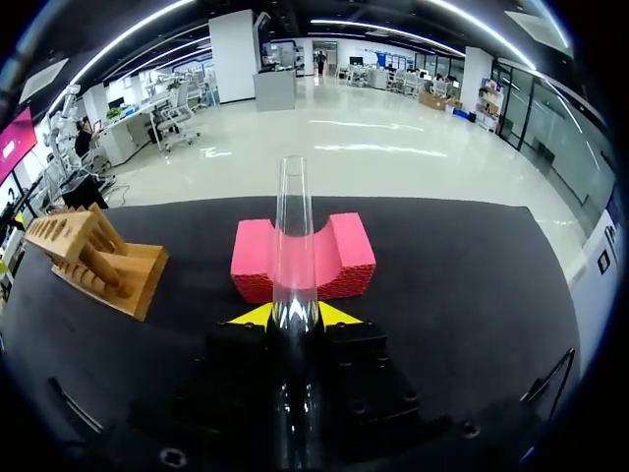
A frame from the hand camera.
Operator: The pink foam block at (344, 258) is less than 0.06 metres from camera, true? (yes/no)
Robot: No.
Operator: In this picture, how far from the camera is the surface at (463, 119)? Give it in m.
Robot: 3.62
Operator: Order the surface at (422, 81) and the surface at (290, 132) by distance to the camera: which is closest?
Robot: surface at (290, 132)
